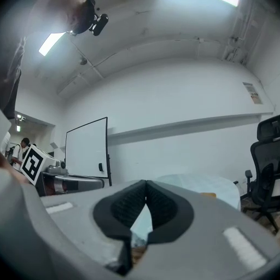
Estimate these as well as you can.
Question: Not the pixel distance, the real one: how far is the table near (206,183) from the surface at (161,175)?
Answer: Looks like 66.8 cm.

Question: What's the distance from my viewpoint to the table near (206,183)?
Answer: Close to 56.3 cm.

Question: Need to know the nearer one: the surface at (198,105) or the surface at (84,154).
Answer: Going with the surface at (198,105).

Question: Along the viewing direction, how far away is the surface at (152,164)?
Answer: 123.0 cm from the camera.

